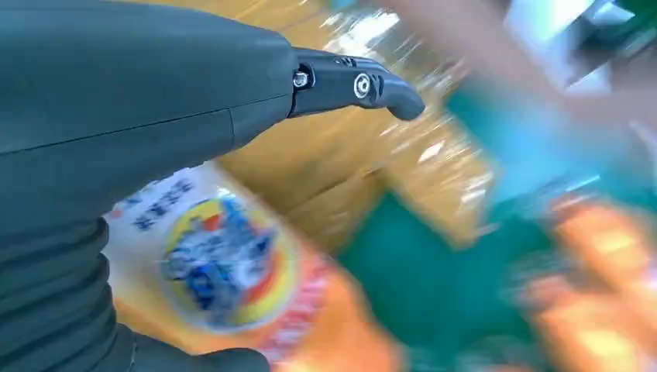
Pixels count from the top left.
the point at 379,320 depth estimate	10 inches
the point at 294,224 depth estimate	10 inches
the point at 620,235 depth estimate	13 inches
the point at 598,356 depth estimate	10 inches
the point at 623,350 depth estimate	10 inches
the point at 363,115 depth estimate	12 inches
